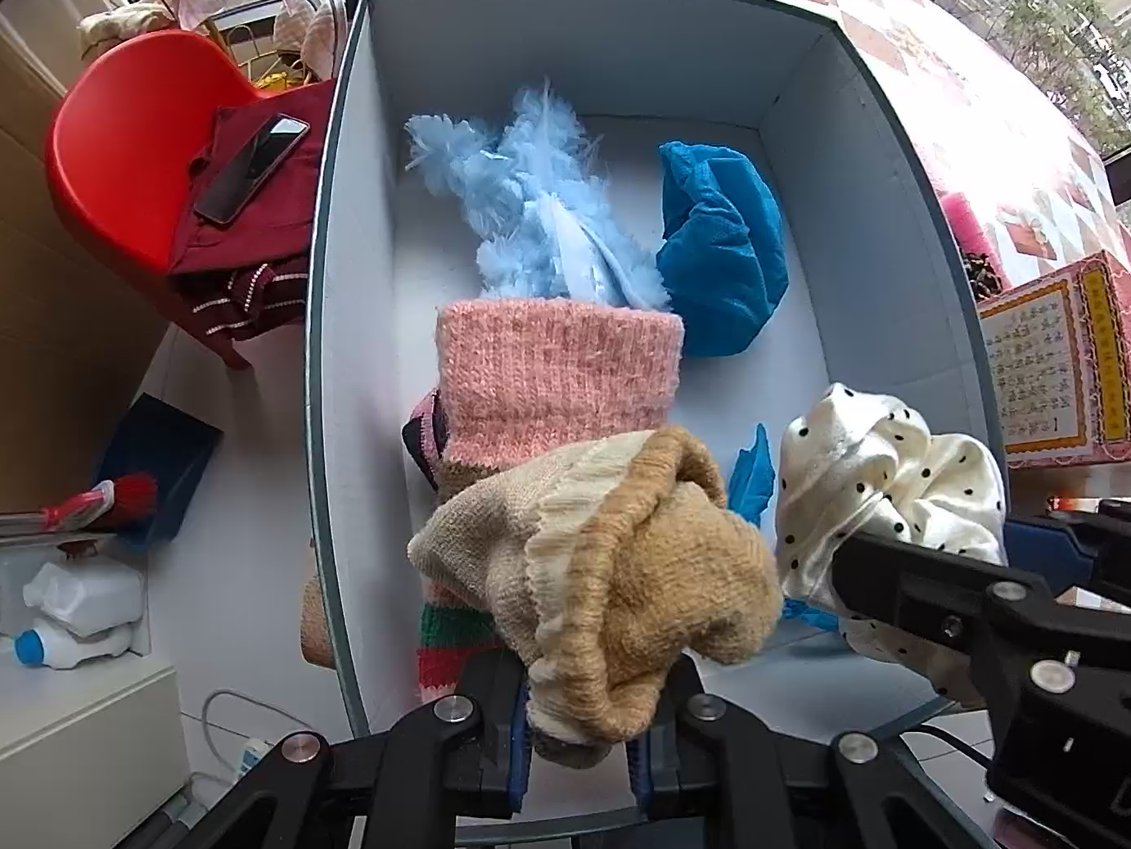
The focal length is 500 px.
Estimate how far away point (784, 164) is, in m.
0.21
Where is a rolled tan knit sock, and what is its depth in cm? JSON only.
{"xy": [614, 575], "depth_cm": 7.5}
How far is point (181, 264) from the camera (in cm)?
38.4
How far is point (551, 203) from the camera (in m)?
0.16
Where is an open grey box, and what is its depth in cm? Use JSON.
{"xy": [327, 354], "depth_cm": 10.9}
